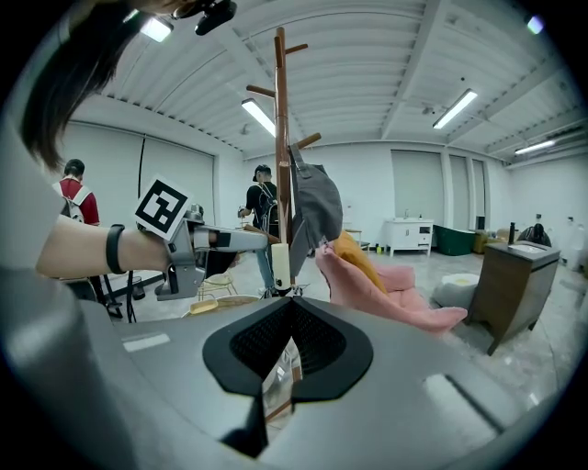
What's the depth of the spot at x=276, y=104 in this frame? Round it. It's about 28 cm away.
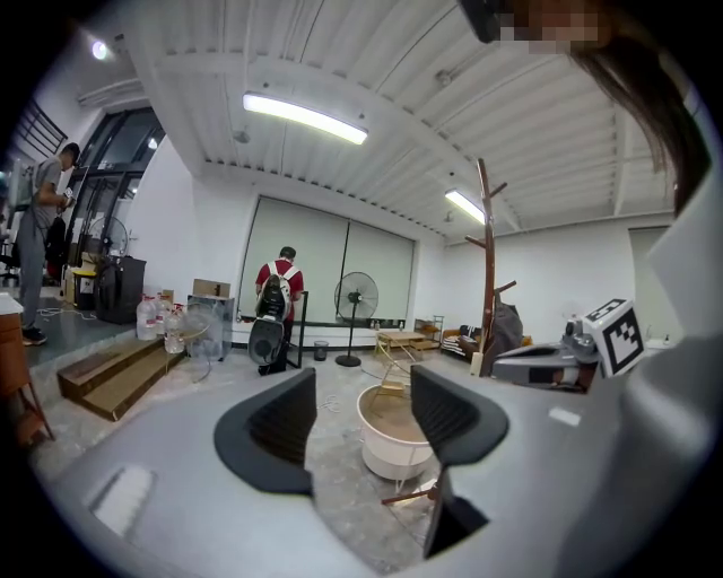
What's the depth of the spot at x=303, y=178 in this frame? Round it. It's about 253 cm away.
